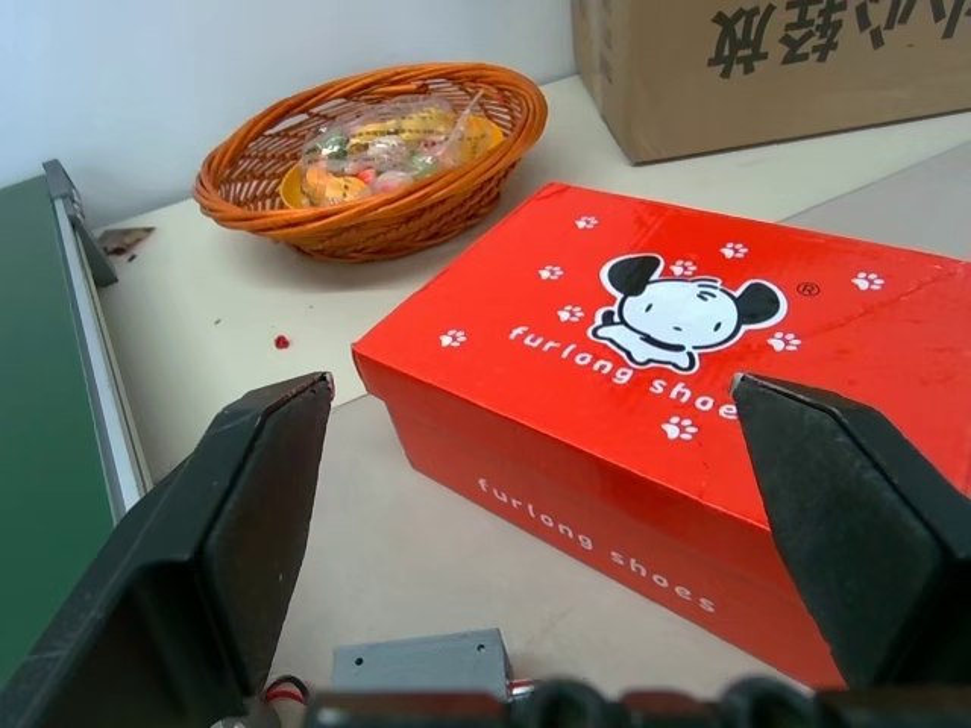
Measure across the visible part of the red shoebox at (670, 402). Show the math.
Physical size ≈ 16.5 cm
Edge pixels: (584, 561), (768, 224)
Apparent size = sqrt((768 - 584)^2 + (561 - 224)^2) = 384 px
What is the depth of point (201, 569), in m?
0.060
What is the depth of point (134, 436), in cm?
24.8
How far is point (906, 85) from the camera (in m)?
0.458
